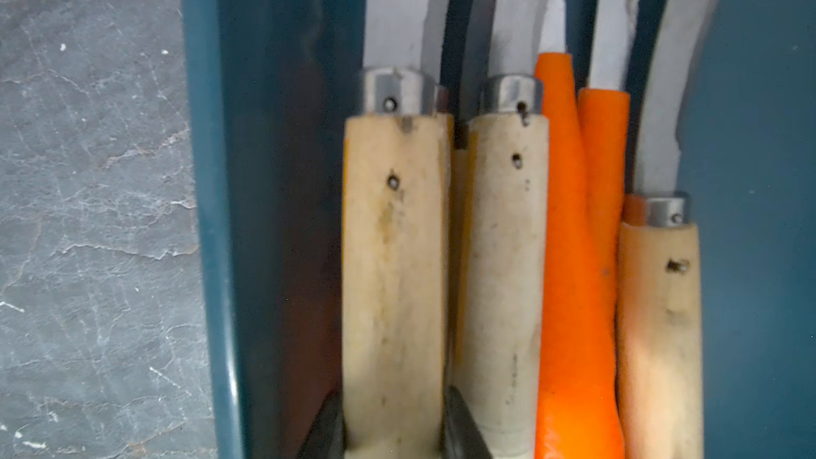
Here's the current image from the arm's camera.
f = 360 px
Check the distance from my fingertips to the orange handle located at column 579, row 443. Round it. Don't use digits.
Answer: six centimetres
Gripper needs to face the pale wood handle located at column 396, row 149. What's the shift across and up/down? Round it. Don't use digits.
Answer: right by zero centimetres, up by seven centimetres
